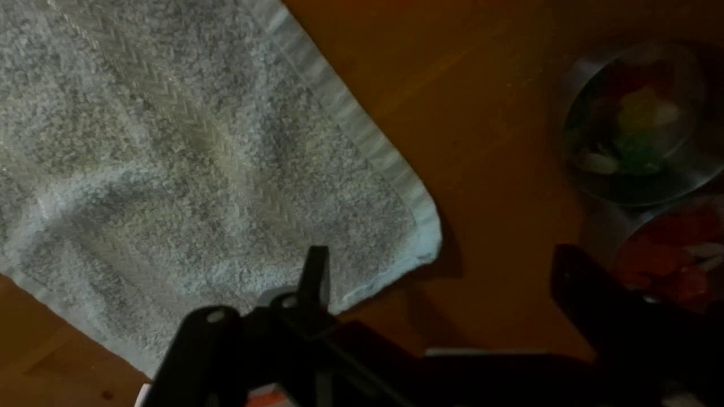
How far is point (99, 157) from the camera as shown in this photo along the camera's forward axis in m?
0.21

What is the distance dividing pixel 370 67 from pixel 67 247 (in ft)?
0.64

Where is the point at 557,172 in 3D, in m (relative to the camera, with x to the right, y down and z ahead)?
(0.090, -0.016, 0.194)

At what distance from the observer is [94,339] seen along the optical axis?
0.27 metres

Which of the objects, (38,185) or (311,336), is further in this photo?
(38,185)

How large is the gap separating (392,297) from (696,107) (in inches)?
6.49

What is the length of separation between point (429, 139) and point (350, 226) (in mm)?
61

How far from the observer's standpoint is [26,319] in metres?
0.27

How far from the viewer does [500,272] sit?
8.77 inches

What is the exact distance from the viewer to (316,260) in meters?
0.14

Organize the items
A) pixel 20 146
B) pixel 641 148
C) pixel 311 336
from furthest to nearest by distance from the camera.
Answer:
pixel 20 146 → pixel 641 148 → pixel 311 336

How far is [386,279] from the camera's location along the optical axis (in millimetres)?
228

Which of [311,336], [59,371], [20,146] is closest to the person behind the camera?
[311,336]

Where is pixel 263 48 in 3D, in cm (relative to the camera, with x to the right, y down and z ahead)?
(-4.3, -6.7, 17.7)

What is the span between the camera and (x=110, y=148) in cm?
20.4

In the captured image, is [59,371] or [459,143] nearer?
[459,143]

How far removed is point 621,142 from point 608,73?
3.1 cm

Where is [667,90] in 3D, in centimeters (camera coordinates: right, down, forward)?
(11.9, -4.6, 16.4)

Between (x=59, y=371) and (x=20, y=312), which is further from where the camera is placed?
(x=59, y=371)

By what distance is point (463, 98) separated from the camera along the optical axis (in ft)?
0.60

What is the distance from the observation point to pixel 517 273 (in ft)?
0.73

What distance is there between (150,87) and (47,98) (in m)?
0.05

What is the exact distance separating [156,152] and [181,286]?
8.3 centimetres
